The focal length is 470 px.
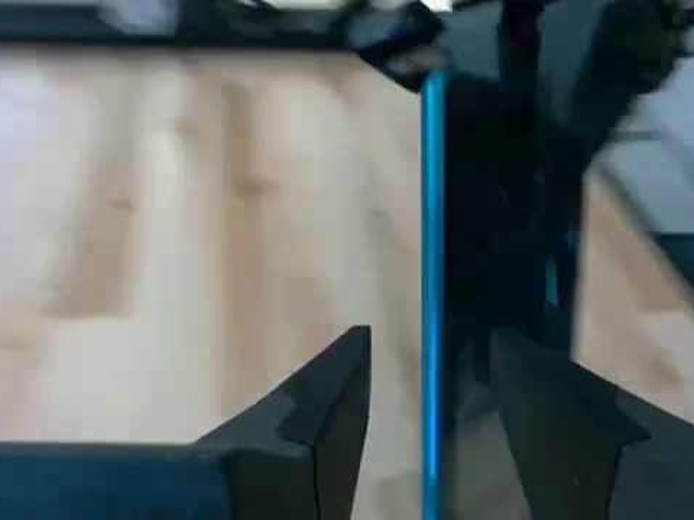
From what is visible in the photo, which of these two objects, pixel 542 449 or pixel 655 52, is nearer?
pixel 542 449

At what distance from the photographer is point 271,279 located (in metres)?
0.33

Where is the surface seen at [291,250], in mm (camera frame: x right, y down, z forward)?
(-40, -7, 346)

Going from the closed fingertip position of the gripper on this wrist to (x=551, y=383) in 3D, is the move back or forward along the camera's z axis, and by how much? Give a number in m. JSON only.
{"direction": "back", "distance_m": 0.036}

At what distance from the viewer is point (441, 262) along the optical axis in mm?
134

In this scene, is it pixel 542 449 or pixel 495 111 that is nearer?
pixel 542 449

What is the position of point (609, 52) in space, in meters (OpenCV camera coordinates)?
(0.080, -0.063, 0.136)

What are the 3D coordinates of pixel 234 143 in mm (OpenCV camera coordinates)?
(-95, -99, 410)

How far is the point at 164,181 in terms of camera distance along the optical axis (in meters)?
0.37

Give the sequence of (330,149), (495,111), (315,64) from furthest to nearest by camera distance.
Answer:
(315,64), (330,149), (495,111)

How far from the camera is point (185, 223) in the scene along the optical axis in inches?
13.71

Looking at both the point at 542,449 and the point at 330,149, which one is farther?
the point at 330,149

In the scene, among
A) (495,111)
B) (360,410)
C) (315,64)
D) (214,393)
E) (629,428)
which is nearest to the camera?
(629,428)

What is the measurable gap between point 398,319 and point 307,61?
1.072 feet

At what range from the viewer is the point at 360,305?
1.064 ft

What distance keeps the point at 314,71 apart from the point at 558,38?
39.9 centimetres

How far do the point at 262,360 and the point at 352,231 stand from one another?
12.5 cm

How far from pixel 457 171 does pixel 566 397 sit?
0.270 feet

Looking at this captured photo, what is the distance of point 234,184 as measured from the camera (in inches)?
14.92

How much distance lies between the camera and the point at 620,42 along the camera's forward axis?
0.14 metres

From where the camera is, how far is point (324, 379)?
0.250ft

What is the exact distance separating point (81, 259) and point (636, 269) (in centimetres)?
42.5

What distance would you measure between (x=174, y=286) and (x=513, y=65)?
9.88 inches

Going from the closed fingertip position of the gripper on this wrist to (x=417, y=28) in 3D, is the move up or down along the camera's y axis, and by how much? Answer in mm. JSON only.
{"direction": "up", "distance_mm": 107}

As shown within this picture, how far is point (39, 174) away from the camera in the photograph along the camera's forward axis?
35.8 centimetres

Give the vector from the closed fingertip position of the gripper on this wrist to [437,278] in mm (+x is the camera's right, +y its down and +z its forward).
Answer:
(7, -15, 26)

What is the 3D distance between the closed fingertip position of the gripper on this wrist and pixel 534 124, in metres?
0.08
